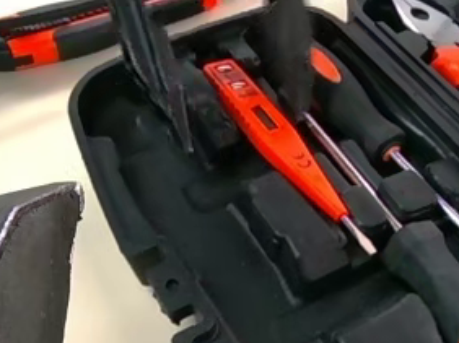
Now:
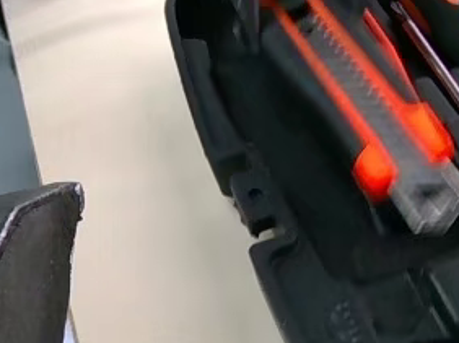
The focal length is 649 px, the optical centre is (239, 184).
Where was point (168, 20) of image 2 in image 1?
[72, 119]
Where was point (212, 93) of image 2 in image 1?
[121, 189]
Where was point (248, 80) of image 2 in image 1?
[154, 170]
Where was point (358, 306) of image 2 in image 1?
out of view
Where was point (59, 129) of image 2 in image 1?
out of view
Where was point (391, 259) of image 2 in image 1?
[304, 329]
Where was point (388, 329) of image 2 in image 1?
out of view
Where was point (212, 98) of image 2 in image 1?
[121, 194]
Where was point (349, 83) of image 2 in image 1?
moved
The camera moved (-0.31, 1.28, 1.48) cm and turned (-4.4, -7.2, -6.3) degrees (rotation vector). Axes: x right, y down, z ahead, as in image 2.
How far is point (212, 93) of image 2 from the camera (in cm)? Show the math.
Match in image 1: (121, 189)
Lens distortion: small
Corrected for the turn = (121, 189) rotated by (4.4, 7.2, 6.3) degrees = (206, 131)
Disparity in y = 131 - 93 = 38 px
Pixels from centre = 131 - 184 = -53 px
Depth = (focal length * move down - pixels from centre * move ahead) / disparity = (649 * 1.28 - (-53) * 1.48) / 38 = (830.72 - (-78.44)) / 38 = 909.16 / 38 = 23.9 cm
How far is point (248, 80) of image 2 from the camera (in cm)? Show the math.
Match in image 1: (154, 170)
Lens distortion: small
Corrected for the turn = (154, 170) rotated by (4.4, 7.2, 6.3) degrees = (240, 116)
Disparity in y = 116 - 80 = 36 px
Pixels from centre = 116 - 184 = -68 px
Depth = (focal length * move down - pixels from centre * move ahead) / disparity = (649 * 1.28 - (-68) * 1.48) / 36 = (830.72 - (-100.64)) / 36 = 931.36 / 36 = 25.9 cm
